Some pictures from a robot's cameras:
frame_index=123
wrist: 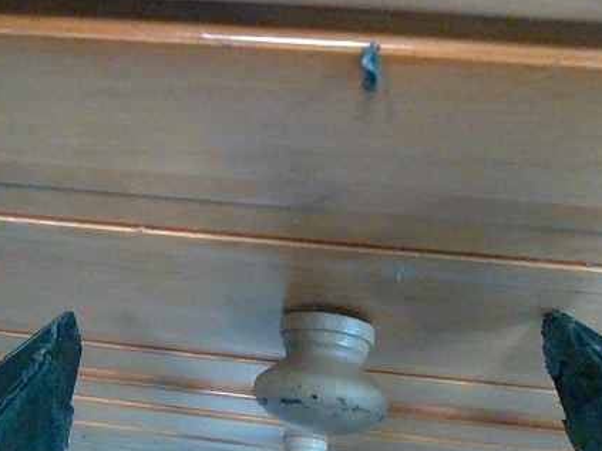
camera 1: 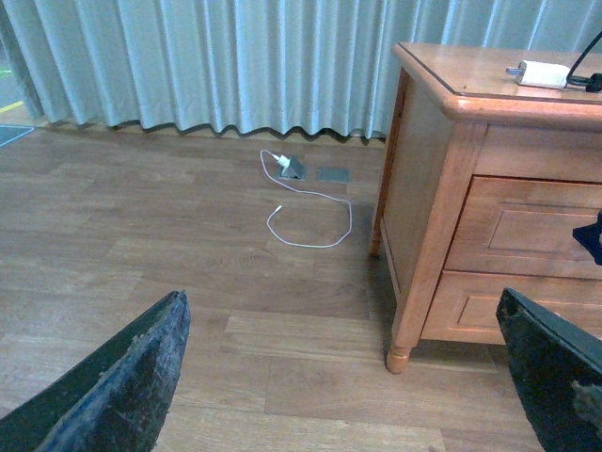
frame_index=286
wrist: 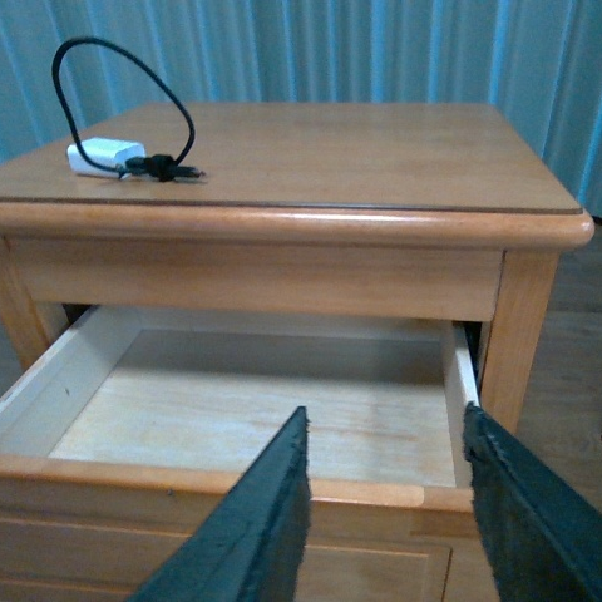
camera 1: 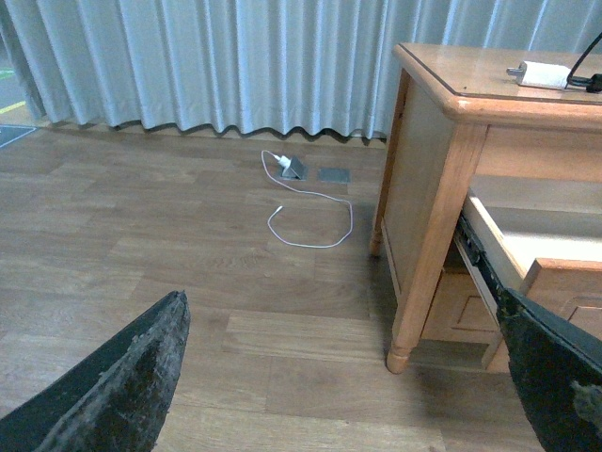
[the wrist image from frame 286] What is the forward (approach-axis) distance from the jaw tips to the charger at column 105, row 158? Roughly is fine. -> About 0.32 m.
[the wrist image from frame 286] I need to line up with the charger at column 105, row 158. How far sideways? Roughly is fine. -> Around 0.19 m to the left.
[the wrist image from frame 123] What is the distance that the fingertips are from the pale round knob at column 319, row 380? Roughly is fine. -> The gap is 0.01 m.
